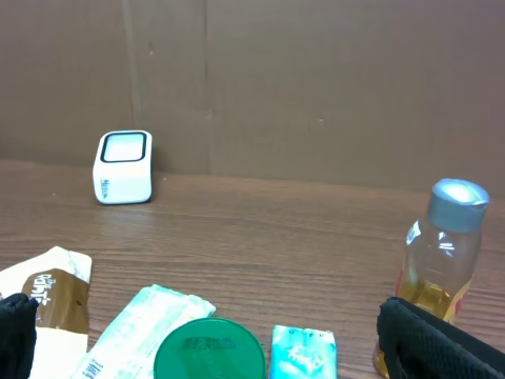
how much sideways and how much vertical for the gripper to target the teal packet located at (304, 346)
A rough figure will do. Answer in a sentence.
To aim the arm at the teal packet located at (304, 346), jog it 7 cm right and 16 cm down.
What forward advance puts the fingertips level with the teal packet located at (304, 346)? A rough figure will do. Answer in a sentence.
The approach depth from the fingertips to the teal packet located at (304, 346) is about 12 cm.
